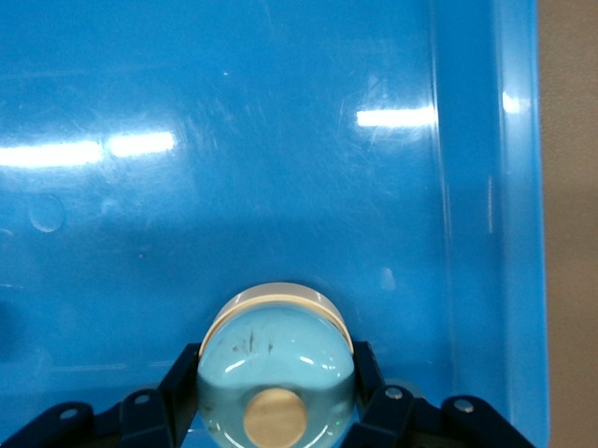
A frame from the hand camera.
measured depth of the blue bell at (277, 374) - 11.6 centimeters
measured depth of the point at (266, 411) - 11.3 centimeters
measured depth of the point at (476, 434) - 9.2 centimeters
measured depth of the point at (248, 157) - 15.4 centimeters
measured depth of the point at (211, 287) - 16.2 centimeters
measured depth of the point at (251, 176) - 15.5 centimeters
